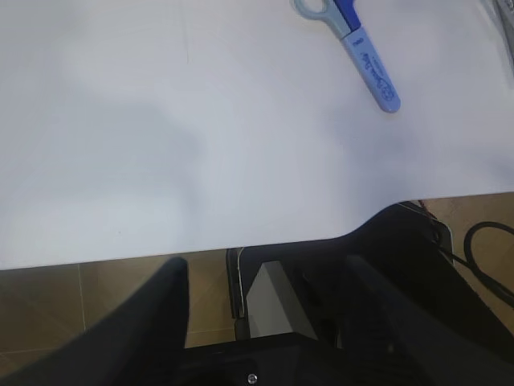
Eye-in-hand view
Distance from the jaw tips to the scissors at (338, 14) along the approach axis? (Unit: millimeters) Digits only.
221
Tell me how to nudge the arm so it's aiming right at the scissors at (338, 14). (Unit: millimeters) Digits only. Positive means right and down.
[57, -82]
